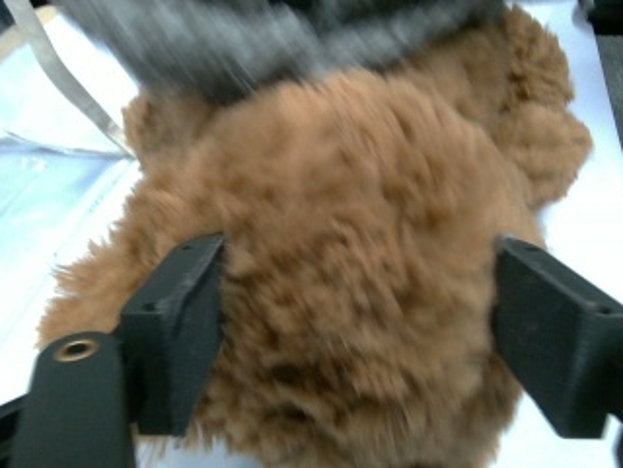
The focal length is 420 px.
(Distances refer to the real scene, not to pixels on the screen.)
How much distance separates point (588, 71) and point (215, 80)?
284 mm

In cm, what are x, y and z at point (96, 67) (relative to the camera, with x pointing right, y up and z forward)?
(-18.5, 14.3, 36.3)

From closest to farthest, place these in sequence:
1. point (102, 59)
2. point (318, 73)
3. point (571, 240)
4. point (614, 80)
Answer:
1. point (318, 73)
2. point (571, 240)
3. point (102, 59)
4. point (614, 80)

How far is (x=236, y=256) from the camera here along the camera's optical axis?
0.088 meters

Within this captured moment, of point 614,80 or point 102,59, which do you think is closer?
point 102,59

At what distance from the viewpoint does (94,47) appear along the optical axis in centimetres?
38.3

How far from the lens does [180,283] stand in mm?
71

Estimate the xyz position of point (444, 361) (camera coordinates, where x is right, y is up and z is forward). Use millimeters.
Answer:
(27, -26, 84)

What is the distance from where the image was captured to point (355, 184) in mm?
85

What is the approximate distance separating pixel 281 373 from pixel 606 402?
0.187ft

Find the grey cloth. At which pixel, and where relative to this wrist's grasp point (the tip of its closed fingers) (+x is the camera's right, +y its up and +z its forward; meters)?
(275, 39), offset (-0.022, 0.066, 0.014)

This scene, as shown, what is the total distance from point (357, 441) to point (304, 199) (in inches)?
2.02

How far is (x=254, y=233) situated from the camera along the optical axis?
0.087 metres

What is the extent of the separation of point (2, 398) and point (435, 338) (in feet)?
0.679

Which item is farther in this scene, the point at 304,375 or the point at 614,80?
the point at 614,80

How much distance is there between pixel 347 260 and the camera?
0.092 metres

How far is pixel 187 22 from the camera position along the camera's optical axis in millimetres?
121

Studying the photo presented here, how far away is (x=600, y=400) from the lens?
67 millimetres
